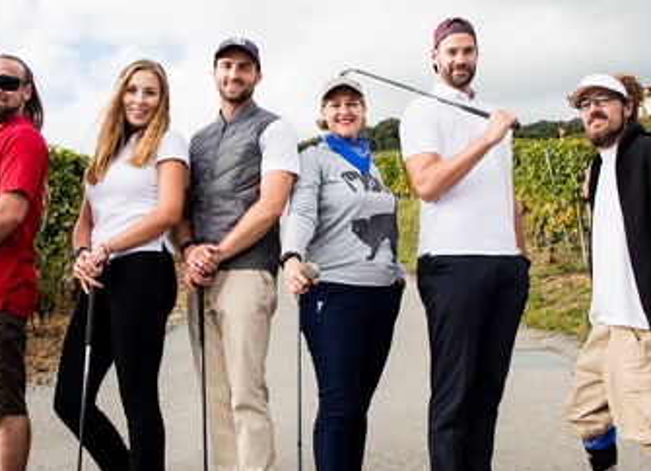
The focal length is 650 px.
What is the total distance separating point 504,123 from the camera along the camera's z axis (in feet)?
9.98

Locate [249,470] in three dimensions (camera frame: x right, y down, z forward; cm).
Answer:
(-35, 108, 314)

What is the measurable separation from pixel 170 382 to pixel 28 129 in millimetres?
3752

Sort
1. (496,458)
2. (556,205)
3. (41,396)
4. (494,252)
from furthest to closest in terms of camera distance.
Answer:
(556,205), (41,396), (496,458), (494,252)

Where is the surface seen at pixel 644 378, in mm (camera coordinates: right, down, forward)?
(1408, 626, 2881)

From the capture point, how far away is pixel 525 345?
7.62m

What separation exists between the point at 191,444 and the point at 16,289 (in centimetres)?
198

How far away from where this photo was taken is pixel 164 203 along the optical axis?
319 cm

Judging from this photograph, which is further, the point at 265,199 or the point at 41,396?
the point at 41,396

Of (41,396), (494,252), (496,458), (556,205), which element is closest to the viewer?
(494,252)

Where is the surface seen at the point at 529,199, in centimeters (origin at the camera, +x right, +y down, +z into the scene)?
(462, -83, 1459)

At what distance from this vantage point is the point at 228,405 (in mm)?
3319

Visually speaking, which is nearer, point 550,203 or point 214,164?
point 214,164

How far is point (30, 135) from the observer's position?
3297mm

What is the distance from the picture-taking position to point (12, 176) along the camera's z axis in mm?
3199

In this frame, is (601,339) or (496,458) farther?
(496,458)

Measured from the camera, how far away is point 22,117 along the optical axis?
11.1ft

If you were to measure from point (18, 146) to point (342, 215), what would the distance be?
163cm

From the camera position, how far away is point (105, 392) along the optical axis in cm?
630

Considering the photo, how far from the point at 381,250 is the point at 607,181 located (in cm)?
115

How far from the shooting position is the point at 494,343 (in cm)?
321

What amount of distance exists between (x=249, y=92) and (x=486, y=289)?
5.17 feet

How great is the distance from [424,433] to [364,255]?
2.20m
